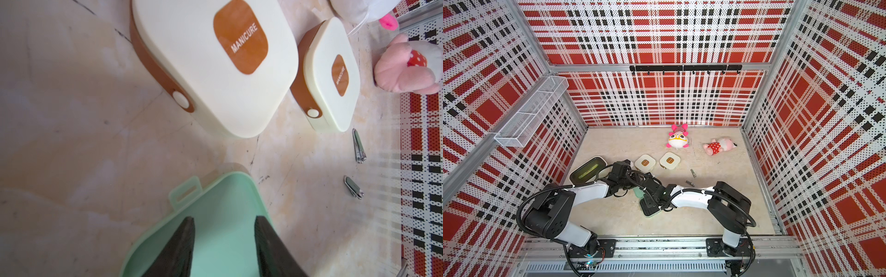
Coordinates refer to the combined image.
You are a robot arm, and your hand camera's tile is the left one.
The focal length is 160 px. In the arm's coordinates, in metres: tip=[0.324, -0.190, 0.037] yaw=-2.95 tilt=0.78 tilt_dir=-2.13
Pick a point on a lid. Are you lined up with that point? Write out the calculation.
Lid: at (215, 203)
Spot straight below the gripper: (208, 214)
Offset right in the image ≈ 0.005 m
Offset up in the image ≈ 0.006 m
Image right, in the arm's axes = (cos(yaw), sin(yaw)) = (cos(-2.95), sin(-2.95)) = (-0.982, -0.190)
Image up, in the arm's axes = (-sin(yaw), cos(yaw)) = (0.190, -0.982)
Move = offset right × image right + offset up × image up = 0.005 × (-0.982, -0.190) + 0.006 × (0.190, -0.982) = (-0.004, -0.007) m
New position = tip + move = (0.324, -0.190) + (-0.004, -0.007) = (0.320, -0.197) m
Length of the move = √((-0.004)² + (-0.007)²) = 0.008 m
Lined up (within 0.02 m)? 0.008 < 0.02, so yes
